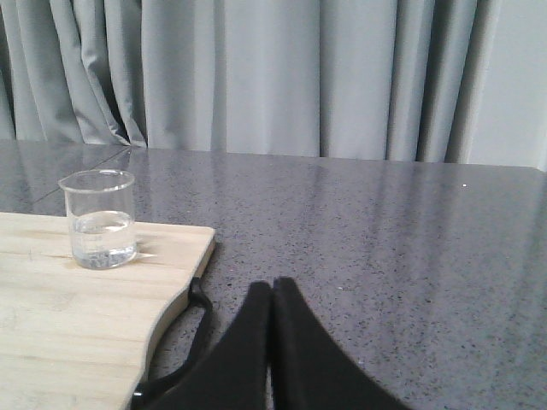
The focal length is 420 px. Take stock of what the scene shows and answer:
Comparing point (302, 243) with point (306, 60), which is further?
point (306, 60)

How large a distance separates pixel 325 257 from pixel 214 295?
0.110 metres

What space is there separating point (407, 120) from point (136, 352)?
573 mm

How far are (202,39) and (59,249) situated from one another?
459 mm

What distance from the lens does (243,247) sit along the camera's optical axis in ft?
1.241

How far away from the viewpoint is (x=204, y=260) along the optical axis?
1.085 feet

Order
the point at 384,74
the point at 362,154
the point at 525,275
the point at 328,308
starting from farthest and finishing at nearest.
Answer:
the point at 362,154 > the point at 384,74 > the point at 525,275 > the point at 328,308

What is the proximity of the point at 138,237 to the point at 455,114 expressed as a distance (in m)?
0.556

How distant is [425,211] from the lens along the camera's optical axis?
483 mm

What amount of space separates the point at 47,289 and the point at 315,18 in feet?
1.742

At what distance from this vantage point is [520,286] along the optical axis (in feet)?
1.097

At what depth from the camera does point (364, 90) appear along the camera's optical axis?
0.665 meters

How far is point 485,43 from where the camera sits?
2.086ft

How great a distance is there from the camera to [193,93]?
702 millimetres

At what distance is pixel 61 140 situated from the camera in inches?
28.28

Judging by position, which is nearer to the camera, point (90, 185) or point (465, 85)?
point (90, 185)

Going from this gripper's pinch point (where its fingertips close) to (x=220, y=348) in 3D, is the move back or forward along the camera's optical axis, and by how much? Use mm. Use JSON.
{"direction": "back", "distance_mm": 38}

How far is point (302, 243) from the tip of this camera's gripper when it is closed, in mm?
273

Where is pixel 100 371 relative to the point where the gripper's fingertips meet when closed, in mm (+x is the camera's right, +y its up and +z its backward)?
(-87, -54, -89)

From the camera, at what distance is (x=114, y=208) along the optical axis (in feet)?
0.962

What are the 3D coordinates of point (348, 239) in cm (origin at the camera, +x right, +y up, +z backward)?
(6.9, -4.2, -40.3)

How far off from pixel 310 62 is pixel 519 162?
1.231ft

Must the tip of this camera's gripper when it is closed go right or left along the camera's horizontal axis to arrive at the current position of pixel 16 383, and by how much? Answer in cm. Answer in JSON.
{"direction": "left", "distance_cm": 12.3}

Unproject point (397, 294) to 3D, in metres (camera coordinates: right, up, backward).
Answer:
(0.091, -0.074, -0.317)

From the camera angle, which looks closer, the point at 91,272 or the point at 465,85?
the point at 91,272

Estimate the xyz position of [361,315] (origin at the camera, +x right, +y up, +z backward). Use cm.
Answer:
(5.9, -8.2, -28.9)

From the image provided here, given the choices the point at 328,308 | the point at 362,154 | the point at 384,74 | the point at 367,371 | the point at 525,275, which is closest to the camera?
the point at 367,371
